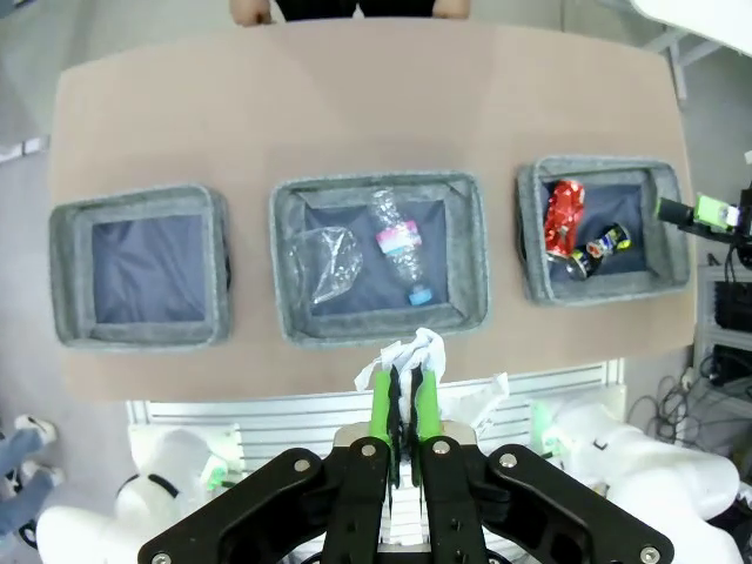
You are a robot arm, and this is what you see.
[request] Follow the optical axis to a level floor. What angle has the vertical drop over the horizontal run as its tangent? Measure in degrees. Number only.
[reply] 85
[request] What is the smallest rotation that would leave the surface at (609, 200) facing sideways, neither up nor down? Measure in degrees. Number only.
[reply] 88
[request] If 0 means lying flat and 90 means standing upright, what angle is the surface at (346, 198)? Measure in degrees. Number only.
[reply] 26
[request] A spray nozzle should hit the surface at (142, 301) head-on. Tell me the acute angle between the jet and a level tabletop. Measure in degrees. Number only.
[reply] 90
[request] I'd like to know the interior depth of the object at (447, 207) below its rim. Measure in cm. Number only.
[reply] 7.5
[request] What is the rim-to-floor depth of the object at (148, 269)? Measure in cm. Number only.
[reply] 7.9
